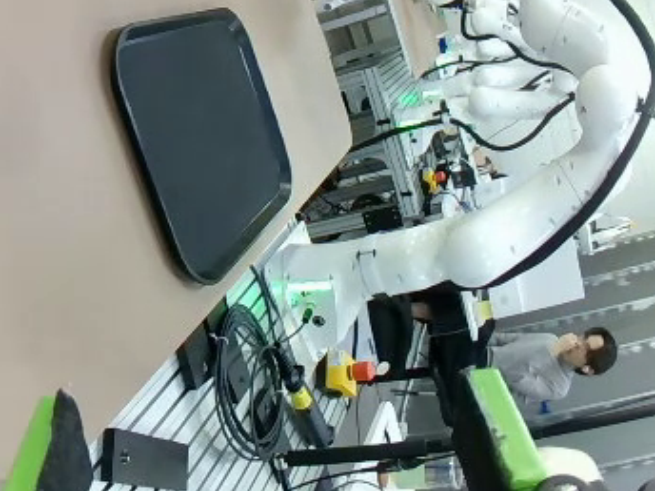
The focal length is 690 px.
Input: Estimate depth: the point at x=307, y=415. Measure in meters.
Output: 1.156 meters.
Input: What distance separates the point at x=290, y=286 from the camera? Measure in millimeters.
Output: About 1195 millimeters from the camera.
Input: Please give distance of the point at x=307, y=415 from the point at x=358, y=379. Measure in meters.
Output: Looks like 0.185 meters.
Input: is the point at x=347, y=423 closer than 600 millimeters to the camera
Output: No.
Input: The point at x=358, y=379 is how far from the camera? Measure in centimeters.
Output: Approximately 131.2 centimeters.
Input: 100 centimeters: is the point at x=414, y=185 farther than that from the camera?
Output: Yes.
